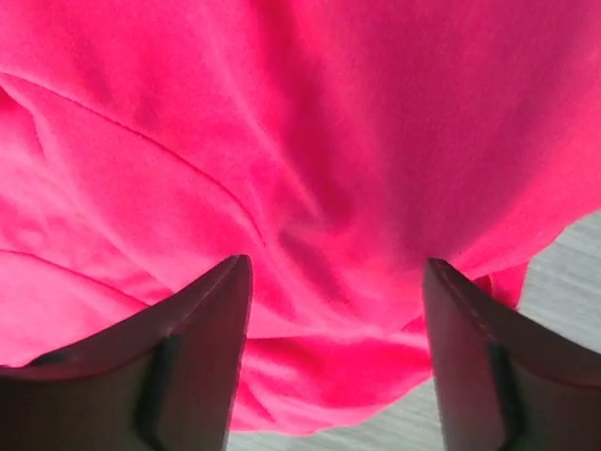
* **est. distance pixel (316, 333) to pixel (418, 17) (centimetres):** 13.4
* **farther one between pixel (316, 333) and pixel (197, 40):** pixel (316, 333)
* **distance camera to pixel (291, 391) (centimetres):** 22.5
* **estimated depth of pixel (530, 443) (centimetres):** 6.5
